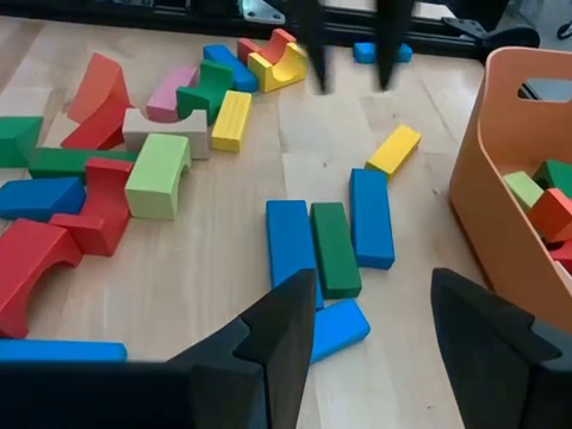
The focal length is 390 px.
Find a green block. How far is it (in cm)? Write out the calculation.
Position in the image: (336, 257)
Edge pixels: (317, 253), (352, 246)
Size in the image = √((352 - 317)² + (253 - 246)²) = 36 px
Real size ≈ 2.5 cm
Distance from the camera = focal length · real size / size in the image = 390 · 2.5 / 36 = 27.1 cm
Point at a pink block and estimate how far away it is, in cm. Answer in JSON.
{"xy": [182, 78], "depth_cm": 35.9}
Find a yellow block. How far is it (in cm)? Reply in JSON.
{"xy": [228, 135], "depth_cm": 31.8}
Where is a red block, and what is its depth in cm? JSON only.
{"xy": [33, 246], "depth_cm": 20.9}
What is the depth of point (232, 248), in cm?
26.5
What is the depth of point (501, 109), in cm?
32.0
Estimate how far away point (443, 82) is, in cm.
47.4
